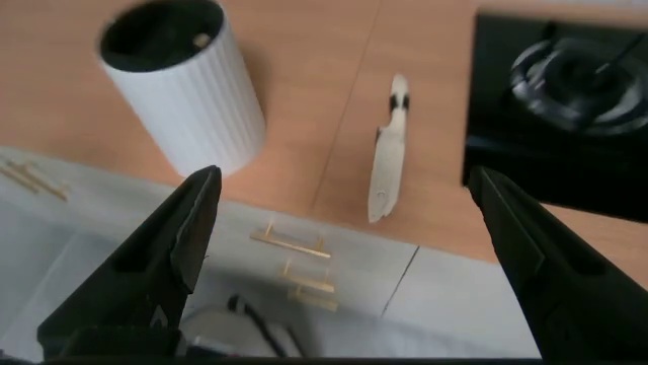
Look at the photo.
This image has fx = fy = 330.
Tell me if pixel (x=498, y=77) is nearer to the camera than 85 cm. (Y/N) Y
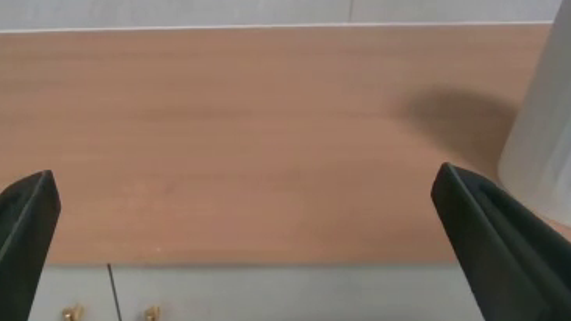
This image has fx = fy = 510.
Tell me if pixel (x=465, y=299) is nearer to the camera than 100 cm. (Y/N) Y
